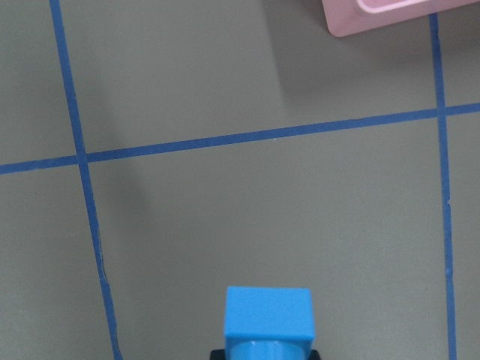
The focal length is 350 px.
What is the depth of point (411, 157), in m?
0.394
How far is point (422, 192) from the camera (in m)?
0.399
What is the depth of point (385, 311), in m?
0.415
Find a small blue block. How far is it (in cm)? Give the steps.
Pixel: (268, 320)
Endpoints: (225, 323), (313, 323)
Span in the image = 313 - 225 = 88 px
Actual span ~ 3.5 cm
Depth = focal length * actual span / span in the image = 350 * 3.5 / 88 = 13.9 cm
